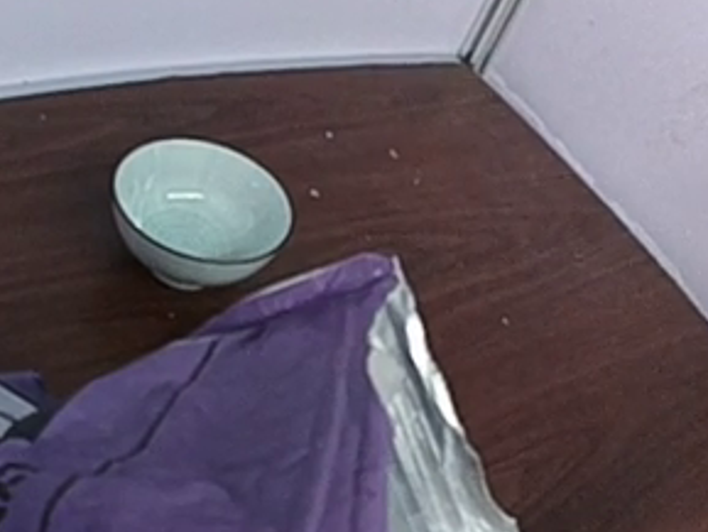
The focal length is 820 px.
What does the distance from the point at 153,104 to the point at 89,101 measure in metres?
0.052

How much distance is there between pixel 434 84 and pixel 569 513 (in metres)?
0.487

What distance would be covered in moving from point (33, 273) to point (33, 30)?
233mm

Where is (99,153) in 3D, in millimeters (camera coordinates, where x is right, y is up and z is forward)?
(-182, 85, 576)

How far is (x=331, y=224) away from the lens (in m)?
0.615

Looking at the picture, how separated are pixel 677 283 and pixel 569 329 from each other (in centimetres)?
19.3

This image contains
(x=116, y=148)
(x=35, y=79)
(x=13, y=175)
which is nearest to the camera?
(x=13, y=175)

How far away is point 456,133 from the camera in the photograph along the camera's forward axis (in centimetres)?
79.0

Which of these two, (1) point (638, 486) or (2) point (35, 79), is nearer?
(1) point (638, 486)

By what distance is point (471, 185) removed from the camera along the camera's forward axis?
73.3 cm

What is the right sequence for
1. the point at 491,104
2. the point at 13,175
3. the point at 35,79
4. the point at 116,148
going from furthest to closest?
the point at 491,104, the point at 35,79, the point at 116,148, the point at 13,175

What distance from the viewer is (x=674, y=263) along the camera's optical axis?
0.827 metres

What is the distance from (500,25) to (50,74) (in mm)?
523

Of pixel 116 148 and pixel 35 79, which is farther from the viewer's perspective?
pixel 35 79

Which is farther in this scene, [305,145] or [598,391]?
[305,145]

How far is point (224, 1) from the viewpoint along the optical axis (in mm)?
696

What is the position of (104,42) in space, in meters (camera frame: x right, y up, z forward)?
(-0.201, 0.189, 0.648)

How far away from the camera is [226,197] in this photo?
1.737 feet

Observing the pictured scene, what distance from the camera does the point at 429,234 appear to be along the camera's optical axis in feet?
2.146

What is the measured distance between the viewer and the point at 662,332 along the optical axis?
2.287ft

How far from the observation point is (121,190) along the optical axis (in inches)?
18.67

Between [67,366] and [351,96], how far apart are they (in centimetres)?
42.0

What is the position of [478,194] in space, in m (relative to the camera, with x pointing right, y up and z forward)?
(0.110, 0.064, 0.725)
